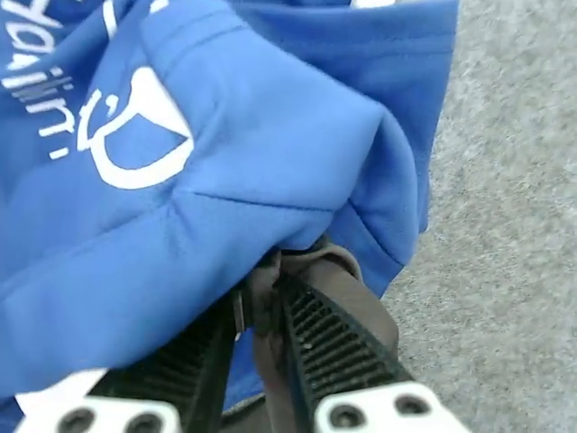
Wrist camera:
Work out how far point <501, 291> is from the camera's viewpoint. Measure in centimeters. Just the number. 19.0
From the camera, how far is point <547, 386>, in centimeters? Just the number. 20.3
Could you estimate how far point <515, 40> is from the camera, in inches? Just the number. 6.6
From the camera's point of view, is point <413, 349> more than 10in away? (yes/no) No.
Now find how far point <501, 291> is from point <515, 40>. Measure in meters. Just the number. 0.109
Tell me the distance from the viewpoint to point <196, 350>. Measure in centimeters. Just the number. 9.3
